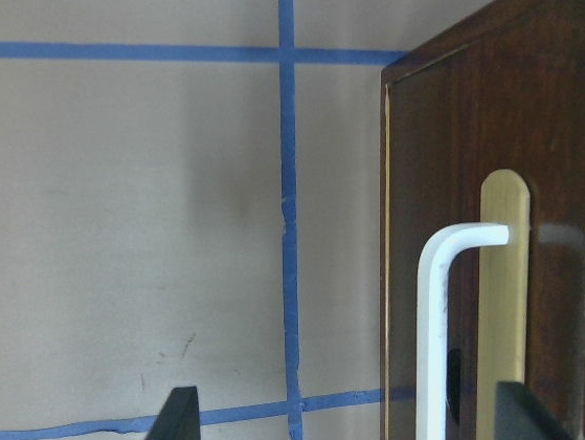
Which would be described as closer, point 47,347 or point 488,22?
point 488,22

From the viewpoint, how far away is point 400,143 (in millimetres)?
298

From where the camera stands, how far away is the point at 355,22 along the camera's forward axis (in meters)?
0.322

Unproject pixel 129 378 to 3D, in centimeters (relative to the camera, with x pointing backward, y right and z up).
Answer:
(-32.2, -10.7, -10.4)

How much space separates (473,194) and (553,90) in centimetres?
6.2

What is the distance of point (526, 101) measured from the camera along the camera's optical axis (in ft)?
0.564

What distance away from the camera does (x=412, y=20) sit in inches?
12.91

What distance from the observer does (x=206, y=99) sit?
0.312 meters

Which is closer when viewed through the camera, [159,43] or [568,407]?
[568,407]

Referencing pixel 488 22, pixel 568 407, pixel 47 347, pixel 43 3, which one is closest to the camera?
pixel 568 407

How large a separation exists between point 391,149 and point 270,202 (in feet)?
0.286

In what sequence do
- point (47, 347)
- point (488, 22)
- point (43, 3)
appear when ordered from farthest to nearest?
point (47, 347) > point (43, 3) > point (488, 22)

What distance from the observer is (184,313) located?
32.3 cm

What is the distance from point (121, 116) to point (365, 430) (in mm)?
274

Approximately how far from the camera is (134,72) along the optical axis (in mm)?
304

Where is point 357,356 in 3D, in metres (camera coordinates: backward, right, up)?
(-0.346, 0.046, -0.098)

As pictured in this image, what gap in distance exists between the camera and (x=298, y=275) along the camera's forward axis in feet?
1.092

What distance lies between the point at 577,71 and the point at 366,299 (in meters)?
0.223

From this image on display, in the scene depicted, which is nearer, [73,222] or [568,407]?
[568,407]

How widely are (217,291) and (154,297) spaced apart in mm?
40

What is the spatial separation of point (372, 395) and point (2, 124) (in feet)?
0.987

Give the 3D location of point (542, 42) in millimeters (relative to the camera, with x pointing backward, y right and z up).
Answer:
(-163, 85, 60)

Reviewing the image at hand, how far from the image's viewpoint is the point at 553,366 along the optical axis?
0.161m
